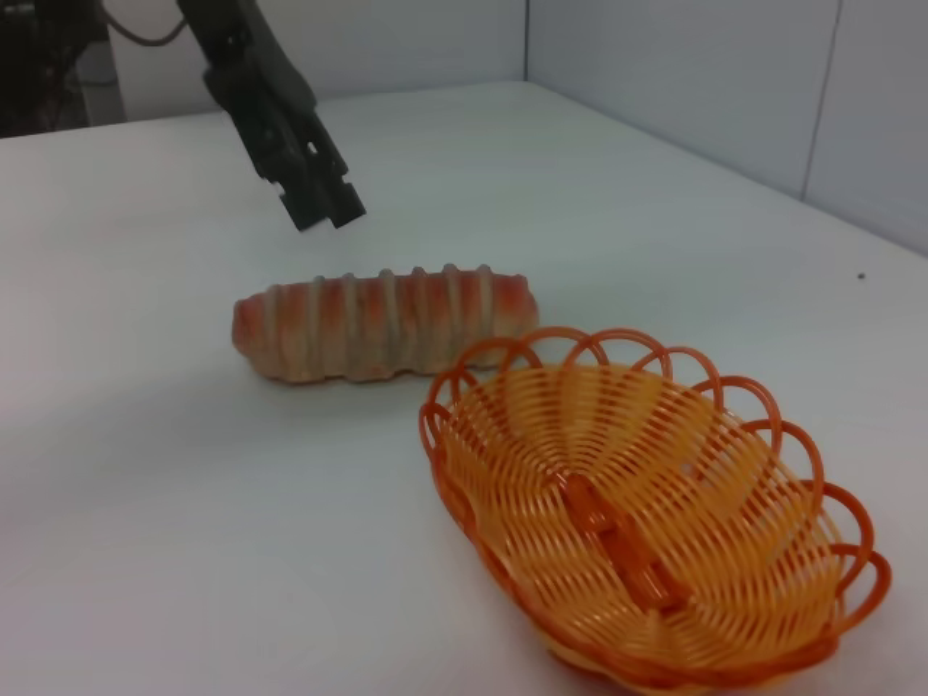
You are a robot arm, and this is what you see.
Input: how long is the bread at x=384, y=324
Use inches. Return JSON.
Output: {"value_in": 5.7}
Input: Say the depth of the bread at x=384, y=324. Use inches. Return JSON.
Output: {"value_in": 15.9}
